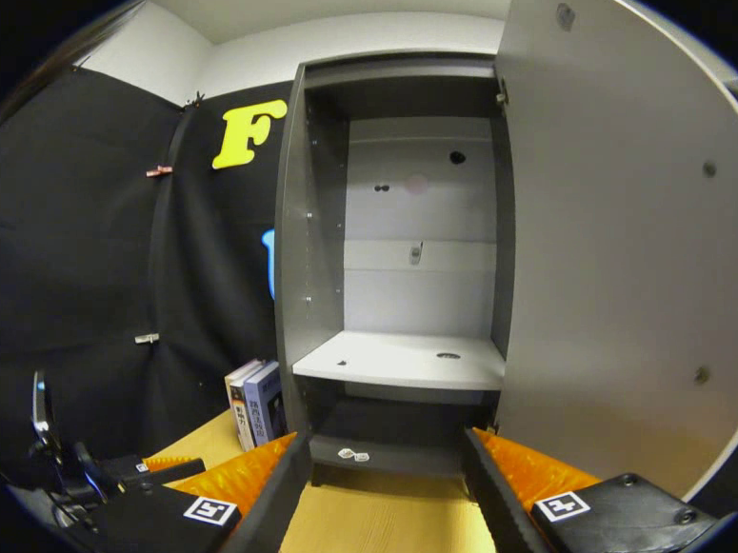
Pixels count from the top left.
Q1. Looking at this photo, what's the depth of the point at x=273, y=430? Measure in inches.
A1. Approx. 22.4 inches

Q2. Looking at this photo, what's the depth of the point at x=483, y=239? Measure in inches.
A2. Approx. 23.3 inches

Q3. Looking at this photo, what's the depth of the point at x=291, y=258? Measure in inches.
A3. Approx. 17.8 inches

